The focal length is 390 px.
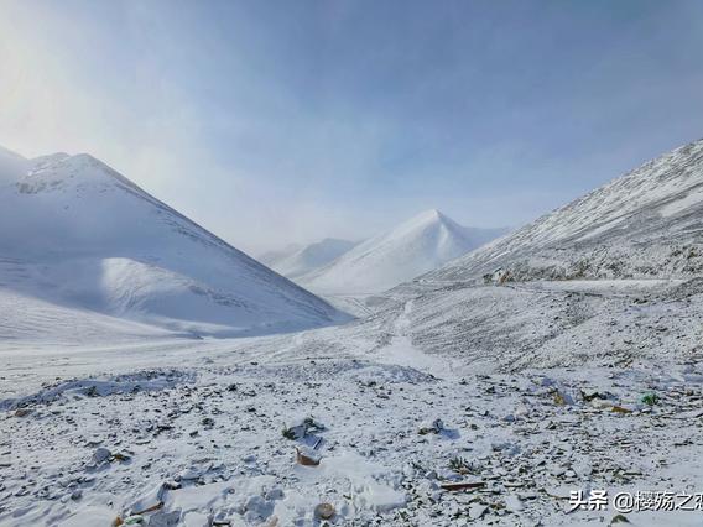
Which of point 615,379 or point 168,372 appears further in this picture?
point 168,372

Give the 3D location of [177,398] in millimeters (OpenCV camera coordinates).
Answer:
(-6942, 5405, 15068)

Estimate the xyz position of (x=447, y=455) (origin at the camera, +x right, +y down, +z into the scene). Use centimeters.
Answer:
(214, 434, 881)

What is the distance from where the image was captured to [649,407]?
34.3ft

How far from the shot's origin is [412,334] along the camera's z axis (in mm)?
42473

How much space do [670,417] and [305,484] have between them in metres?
8.71

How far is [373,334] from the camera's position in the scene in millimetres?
48322

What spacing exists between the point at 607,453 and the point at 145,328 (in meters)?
65.5

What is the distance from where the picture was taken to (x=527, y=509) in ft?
20.4

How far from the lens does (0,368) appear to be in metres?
30.2

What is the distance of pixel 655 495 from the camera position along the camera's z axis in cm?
605

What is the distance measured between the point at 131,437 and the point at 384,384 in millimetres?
9437

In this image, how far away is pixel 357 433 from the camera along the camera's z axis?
10552 millimetres

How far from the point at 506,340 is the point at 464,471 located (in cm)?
2286

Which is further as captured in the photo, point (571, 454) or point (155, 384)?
point (155, 384)

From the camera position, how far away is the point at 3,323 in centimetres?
4874

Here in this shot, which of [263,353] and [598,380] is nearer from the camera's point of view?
[598,380]

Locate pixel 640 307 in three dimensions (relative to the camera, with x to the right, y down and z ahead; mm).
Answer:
(16952, 2611, 23601)

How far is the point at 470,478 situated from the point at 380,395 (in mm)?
6703

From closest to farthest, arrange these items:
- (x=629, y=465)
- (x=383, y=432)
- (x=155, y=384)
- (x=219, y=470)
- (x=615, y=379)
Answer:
(x=629, y=465), (x=219, y=470), (x=383, y=432), (x=615, y=379), (x=155, y=384)

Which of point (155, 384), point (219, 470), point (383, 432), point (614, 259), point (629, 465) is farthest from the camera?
point (614, 259)

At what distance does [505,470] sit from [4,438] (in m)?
14.6

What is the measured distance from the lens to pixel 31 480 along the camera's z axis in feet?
27.8
